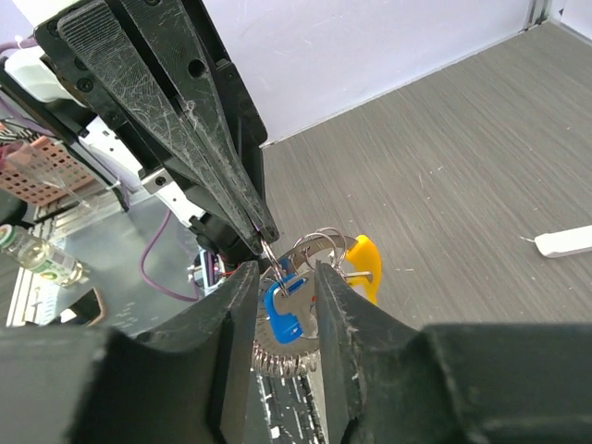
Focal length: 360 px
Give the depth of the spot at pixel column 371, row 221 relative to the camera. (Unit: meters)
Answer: About 0.624 metres from the camera.
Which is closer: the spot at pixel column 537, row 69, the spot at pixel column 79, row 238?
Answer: The spot at pixel column 537, row 69, by the look of it.
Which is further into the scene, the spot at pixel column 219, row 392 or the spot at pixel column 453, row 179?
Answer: Probably the spot at pixel column 453, row 179.
